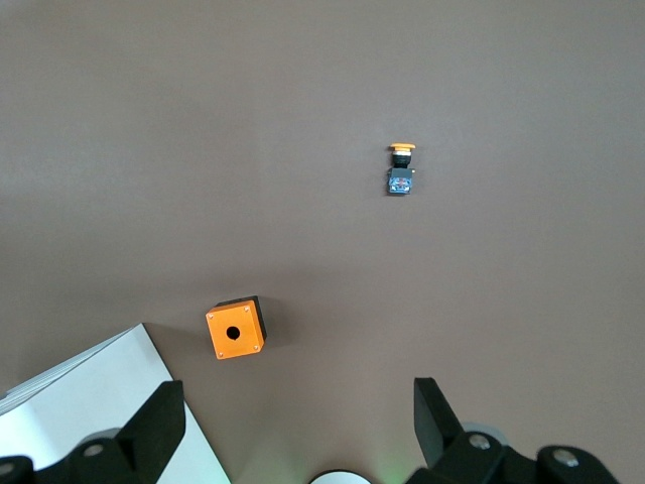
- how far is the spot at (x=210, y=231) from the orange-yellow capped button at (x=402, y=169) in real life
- It comes to 33.0 centimetres.
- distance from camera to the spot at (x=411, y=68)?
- It's about 60.8 centimetres away.
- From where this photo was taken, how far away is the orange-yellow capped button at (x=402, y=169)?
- Depth: 60.3 centimetres.
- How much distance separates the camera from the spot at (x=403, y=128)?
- About 62.1 centimetres.
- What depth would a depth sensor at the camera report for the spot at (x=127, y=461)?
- Close to 10.6 centimetres.
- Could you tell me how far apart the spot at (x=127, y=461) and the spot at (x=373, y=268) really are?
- My estimate is 56.3 centimetres.
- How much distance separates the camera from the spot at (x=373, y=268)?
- It's 65.3 centimetres away.
